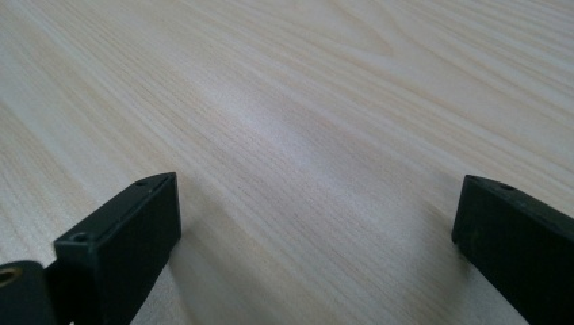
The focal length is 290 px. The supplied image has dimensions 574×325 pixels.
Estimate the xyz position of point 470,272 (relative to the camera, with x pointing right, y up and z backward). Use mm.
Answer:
(58, -34, -92)

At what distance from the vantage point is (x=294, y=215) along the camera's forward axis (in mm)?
101

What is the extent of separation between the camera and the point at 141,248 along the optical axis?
6.2 cm

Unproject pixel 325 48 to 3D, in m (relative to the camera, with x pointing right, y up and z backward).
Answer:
(0.018, 0.053, -0.136)

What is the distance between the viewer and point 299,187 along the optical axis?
0.345 feet

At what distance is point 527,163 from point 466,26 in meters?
0.074

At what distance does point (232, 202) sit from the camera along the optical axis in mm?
103

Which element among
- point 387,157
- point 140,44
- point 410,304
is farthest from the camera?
point 140,44

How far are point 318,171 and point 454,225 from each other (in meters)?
0.048

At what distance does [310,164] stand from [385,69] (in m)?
0.058

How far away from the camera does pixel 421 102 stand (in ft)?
0.400

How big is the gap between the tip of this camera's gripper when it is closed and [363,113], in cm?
3.7

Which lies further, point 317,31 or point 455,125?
point 317,31

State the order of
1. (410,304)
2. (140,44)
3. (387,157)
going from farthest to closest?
(140,44)
(387,157)
(410,304)

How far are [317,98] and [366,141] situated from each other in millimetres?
28

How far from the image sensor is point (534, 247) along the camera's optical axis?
6.1 cm

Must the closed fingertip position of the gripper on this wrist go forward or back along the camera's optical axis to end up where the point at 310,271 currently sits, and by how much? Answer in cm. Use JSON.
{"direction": "back", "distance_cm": 2.0}

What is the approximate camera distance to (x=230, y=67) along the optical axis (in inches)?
5.17

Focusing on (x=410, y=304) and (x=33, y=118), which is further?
(x=33, y=118)

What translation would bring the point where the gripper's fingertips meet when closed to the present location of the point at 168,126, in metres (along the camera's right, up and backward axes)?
(-0.056, 0.023, -0.005)

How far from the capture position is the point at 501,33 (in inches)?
5.50

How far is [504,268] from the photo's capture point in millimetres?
69

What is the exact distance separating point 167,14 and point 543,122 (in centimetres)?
17.6

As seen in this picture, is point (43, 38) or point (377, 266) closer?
point (377, 266)

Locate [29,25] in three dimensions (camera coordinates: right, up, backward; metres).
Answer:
(-0.128, 0.069, -0.146)

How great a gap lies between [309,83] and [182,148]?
5.9cm

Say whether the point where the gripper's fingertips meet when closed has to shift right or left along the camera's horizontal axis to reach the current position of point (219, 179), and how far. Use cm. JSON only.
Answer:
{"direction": "left", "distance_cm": 3.3}
